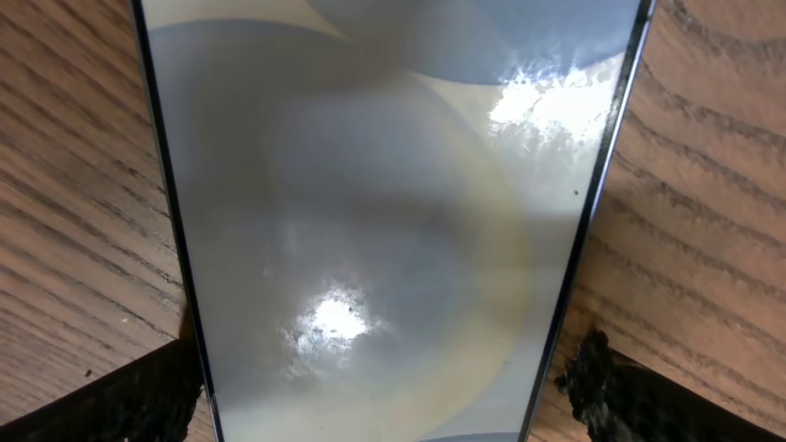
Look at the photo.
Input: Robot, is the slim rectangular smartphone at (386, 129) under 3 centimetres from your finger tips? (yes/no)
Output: No
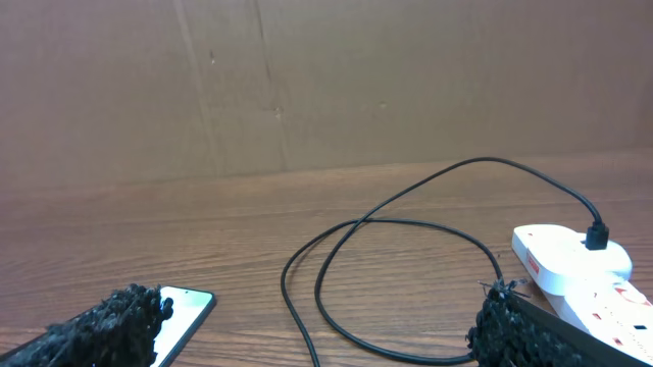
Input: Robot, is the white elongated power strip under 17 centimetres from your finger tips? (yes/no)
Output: No
